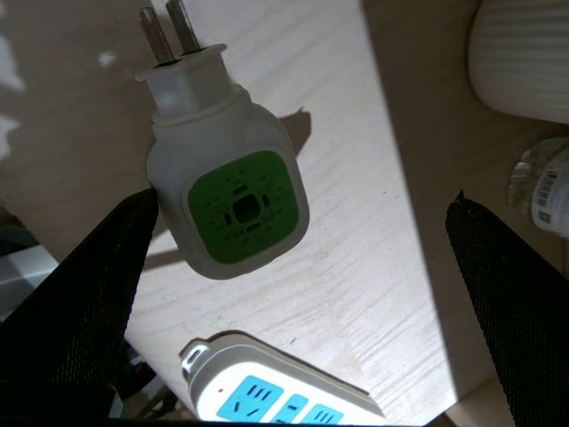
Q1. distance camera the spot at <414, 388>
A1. 354 millimeters

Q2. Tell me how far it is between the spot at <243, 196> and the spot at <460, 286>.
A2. 265 millimeters

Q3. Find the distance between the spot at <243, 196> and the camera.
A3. 128 millimeters

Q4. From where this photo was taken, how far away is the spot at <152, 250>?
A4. 206 millimeters

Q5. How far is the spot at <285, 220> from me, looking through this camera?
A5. 138 millimeters

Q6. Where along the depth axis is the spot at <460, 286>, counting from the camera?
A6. 327 millimeters

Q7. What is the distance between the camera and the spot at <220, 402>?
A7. 228 millimeters

